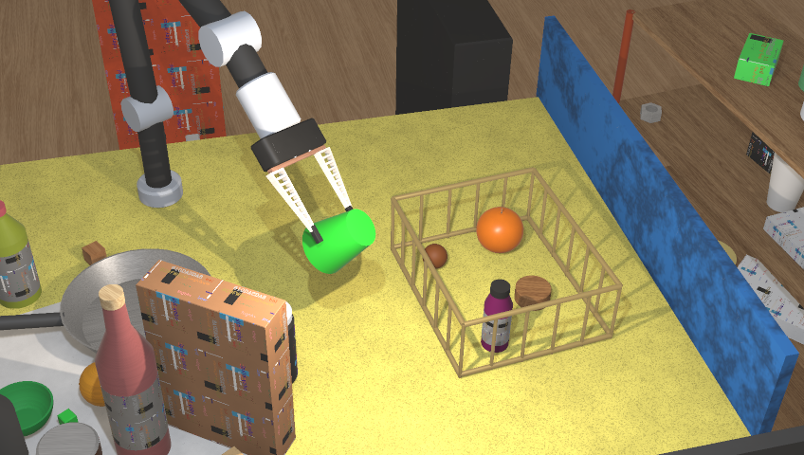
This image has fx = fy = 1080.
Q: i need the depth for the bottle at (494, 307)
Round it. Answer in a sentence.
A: Measured from the camera, the bottle at (494, 307) is 1.6 metres away.
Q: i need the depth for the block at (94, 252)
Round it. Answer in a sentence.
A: Measured from the camera, the block at (94, 252) is 1.8 metres away.
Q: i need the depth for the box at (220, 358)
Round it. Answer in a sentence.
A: Measured from the camera, the box at (220, 358) is 1.4 metres away.
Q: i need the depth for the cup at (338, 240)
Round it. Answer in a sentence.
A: Measured from the camera, the cup at (338, 240) is 1.5 metres away.
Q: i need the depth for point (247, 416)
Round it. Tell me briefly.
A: Measured from the camera, point (247, 416) is 1.5 metres away.
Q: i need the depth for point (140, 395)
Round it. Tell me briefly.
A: Measured from the camera, point (140, 395) is 1.4 metres away.
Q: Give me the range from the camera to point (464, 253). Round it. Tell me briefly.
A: The depth at point (464, 253) is 1.9 metres.
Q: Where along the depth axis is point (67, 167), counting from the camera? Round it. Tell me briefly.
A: From the lens, point (67, 167) is about 2.0 metres away.
